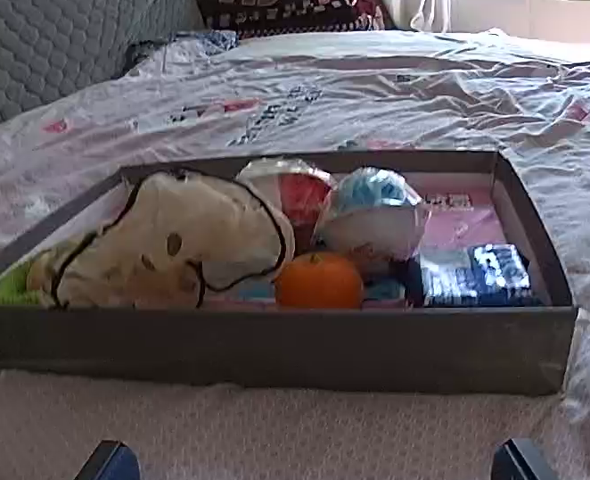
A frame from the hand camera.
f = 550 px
The distance from the camera to the spot at pixel (553, 8) is 250.7cm.
How much farther the spot at pixel (474, 4) is than the spot at pixel (377, 71) from the camera: 174.2cm.
Along the camera's viewing axis, the spot at pixel (102, 93) is 87.8cm out.
Measured in 3D, the distance from the spot at pixel (377, 71) to the spot at pixel (102, 93) is 46.1cm.
The nearer to the camera, of the spot at pixel (186, 136) and the spot at pixel (135, 34), is the spot at pixel (186, 136).
